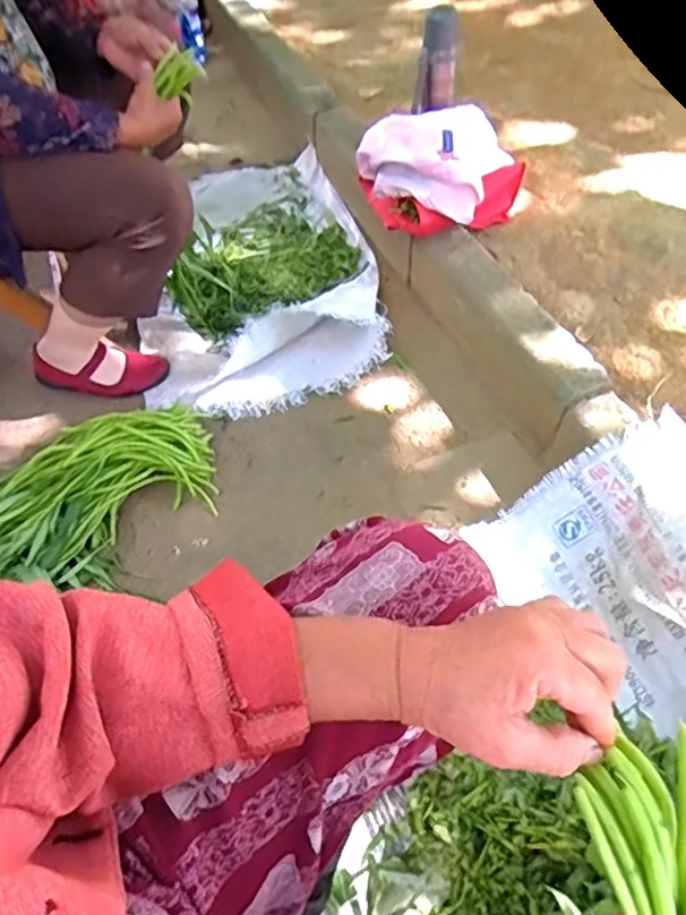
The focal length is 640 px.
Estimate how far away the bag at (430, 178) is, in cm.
113.3
